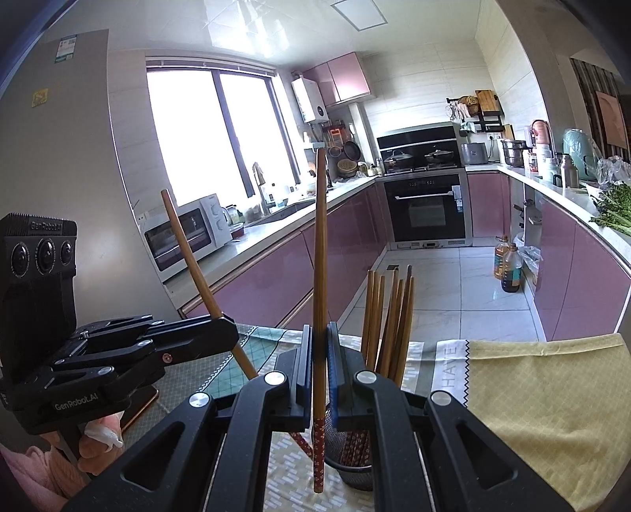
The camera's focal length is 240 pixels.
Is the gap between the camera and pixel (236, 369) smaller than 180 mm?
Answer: Nope.
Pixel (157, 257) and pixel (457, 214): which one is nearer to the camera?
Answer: pixel (157, 257)
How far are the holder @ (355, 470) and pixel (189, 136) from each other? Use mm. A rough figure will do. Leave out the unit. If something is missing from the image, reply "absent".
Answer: 1847
